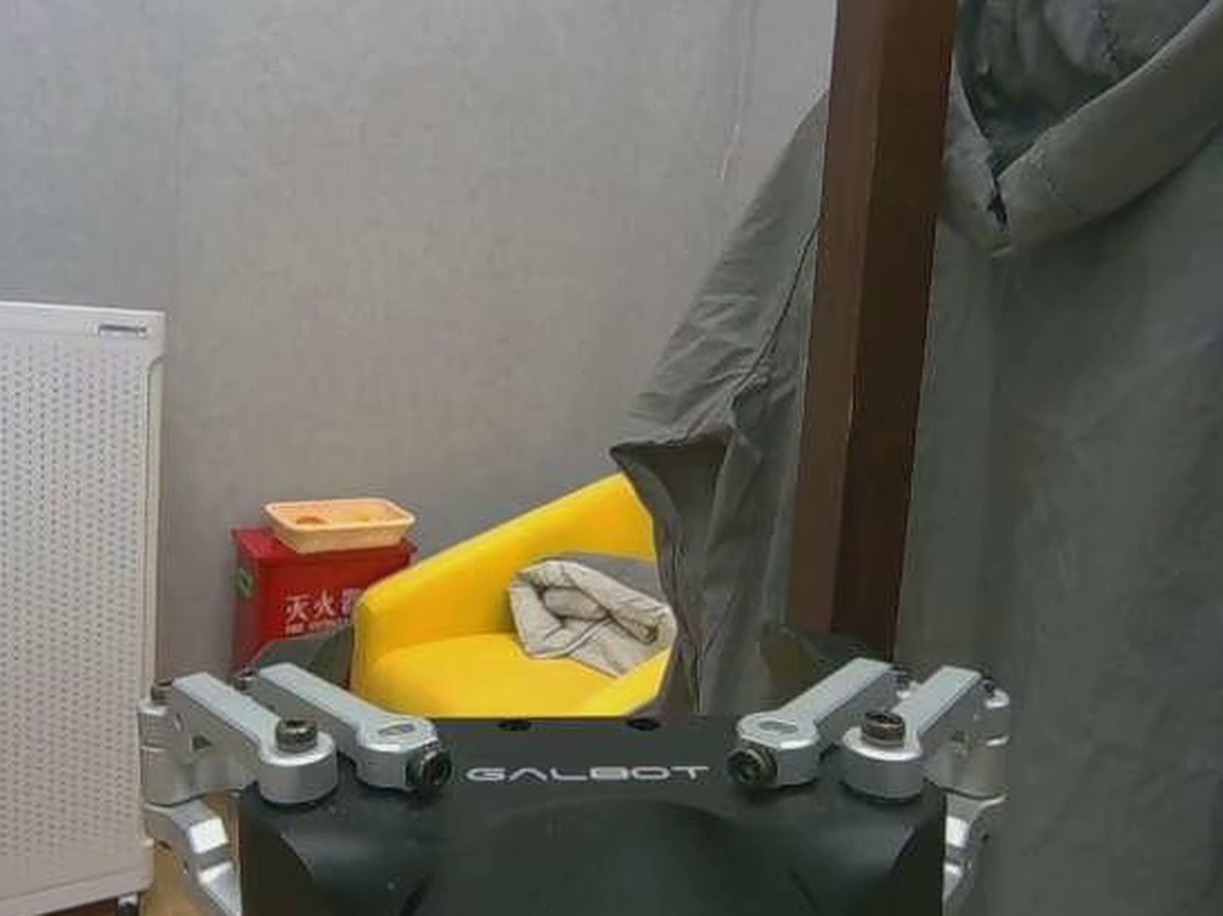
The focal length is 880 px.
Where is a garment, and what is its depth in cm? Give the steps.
Position in the image: (571, 611)
Edge pixels: (579, 661), (602, 570)
Apparent size = sqrt((602 - 579)^2 + (661 - 570)^2) = 94 px
Physical size ≈ 18.5 cm
Distance = focal length * physical size / apparent size = 880 * 18.5 / 94 = 173.2 cm
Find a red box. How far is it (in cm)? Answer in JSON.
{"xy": [295, 593], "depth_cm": 174.9}
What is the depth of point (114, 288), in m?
1.689
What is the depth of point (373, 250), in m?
1.967
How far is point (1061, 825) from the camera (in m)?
0.337
